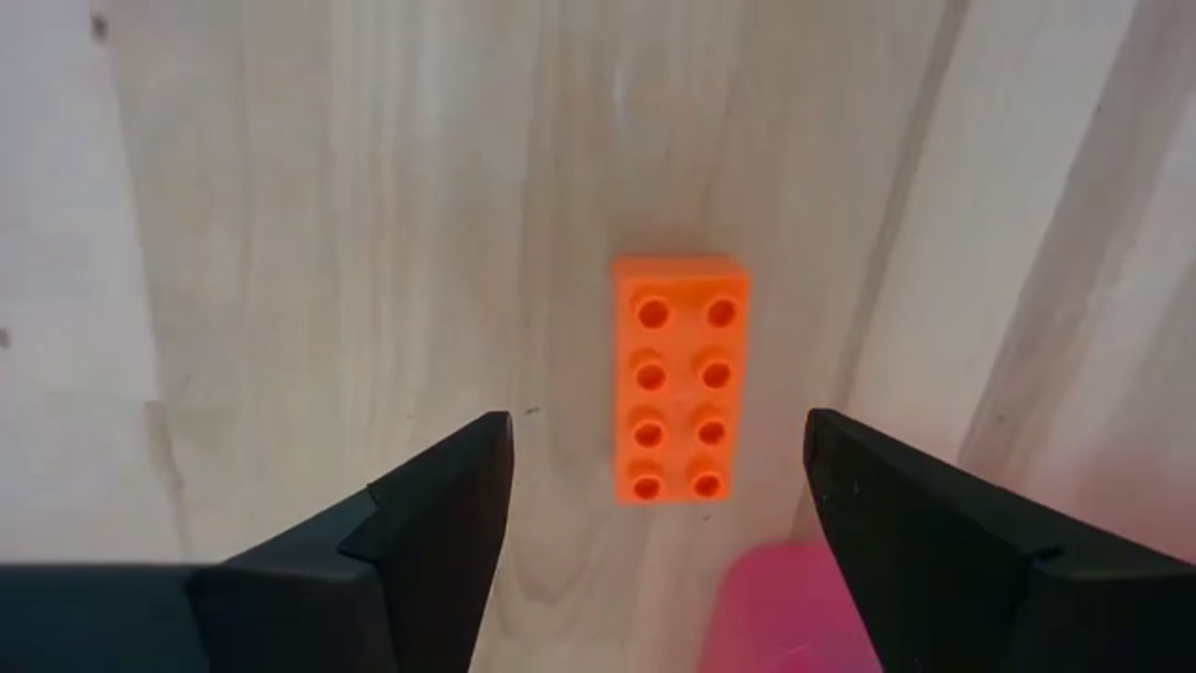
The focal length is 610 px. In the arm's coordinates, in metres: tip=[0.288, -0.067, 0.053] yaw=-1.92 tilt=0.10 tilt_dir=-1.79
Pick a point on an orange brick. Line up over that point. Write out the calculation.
Orange brick: at (681, 380)
Going straight down, the gripper lands at: (629, 369)
Gap right in the image ~ 0.012 m
Gap up in the image ~ -0.003 m
Image right, in the arm's axes = (cos(yaw), sin(yaw)) = (cos(-1.92), sin(-1.92)) = (-0.342, -0.940)
Image up, in the arm's axes = (-sin(yaw), cos(yaw)) = (0.940, -0.342)
Move = gap right * image right + gap up * image up = 0.012 * (-0.342, -0.940) + (-0.003) * (0.940, -0.342) = (-0.007, -0.010) m
Target = tip + move = (0.288, -0.067) + (-0.007, -0.010) = (0.281, -0.077) m
Length of the move = sqrt((-0.007)**2 + (-0.010)**2) = 0.012 m
Lined up before moving (within 0.02 m)? 0.012 < 0.02, so yes
